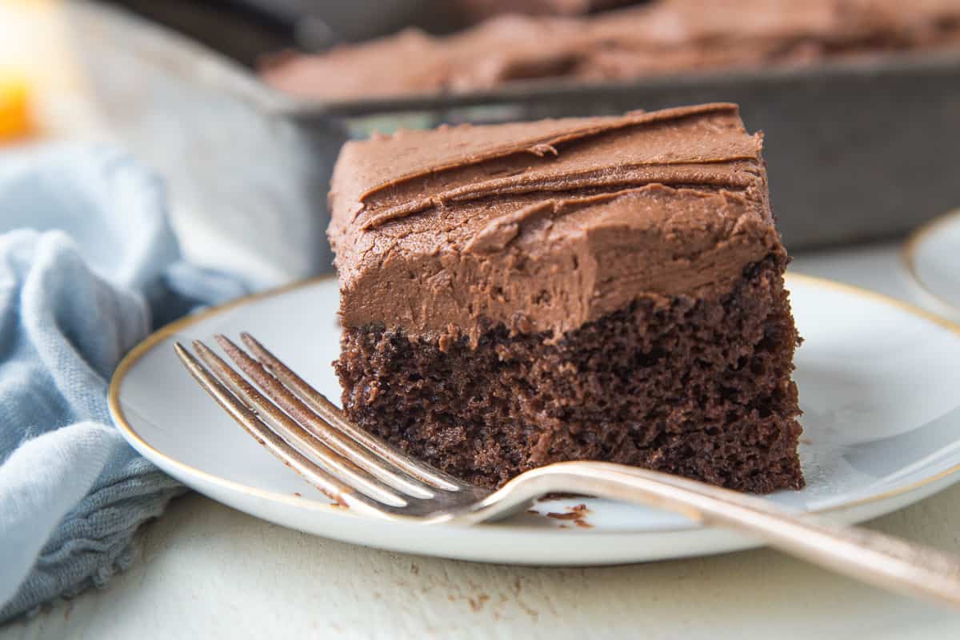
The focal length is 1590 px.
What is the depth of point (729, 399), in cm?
24.7
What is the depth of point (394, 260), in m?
0.25
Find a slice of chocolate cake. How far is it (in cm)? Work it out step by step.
Pixel: (567, 297)
Endpoints: (337, 258), (794, 335)
Size in the image = √((794 − 337)² + (335 − 258)²) = 463 px
Real size ≈ 7.2 cm
Distance from the camera = focal length × real size / size in the image = 1590 × 7.2 / 463 = 24.7 cm
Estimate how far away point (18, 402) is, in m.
0.27
